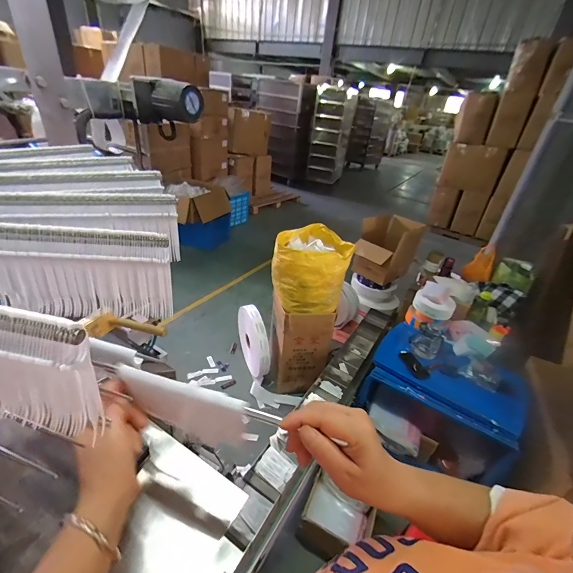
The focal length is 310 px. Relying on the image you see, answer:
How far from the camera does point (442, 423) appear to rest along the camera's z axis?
4.562 feet

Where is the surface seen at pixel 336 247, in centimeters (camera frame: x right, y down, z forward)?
(26.2, -20.3, 161.4)

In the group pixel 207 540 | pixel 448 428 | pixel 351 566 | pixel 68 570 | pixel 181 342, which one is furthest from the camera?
pixel 181 342

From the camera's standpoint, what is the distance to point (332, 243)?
1.65 metres

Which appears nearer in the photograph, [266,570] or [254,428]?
[266,570]

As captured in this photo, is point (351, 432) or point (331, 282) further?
point (331, 282)

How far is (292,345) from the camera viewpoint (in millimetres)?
1561

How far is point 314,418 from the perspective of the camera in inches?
11.00

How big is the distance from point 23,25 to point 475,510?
89.2cm

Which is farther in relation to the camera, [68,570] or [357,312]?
[357,312]

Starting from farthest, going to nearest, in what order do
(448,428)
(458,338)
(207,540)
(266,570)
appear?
(458,338) → (448,428) → (266,570) → (207,540)

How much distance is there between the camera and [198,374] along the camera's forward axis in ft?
5.93

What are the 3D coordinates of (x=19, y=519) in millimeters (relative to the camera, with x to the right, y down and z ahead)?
(-282, 246, 328)

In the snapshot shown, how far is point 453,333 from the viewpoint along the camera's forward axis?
166.7 centimetres

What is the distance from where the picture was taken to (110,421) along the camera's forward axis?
1.003 ft

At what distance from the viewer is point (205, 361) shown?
1884 millimetres

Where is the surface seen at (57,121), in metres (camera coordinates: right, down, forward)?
(-0.410, -0.295, 0.557)

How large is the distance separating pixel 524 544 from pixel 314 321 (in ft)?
3.99

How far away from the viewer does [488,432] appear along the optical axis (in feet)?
3.98

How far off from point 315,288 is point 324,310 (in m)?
0.12

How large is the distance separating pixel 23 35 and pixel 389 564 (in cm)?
83.0

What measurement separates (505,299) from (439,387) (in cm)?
82.6

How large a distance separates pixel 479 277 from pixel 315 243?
4.165 ft
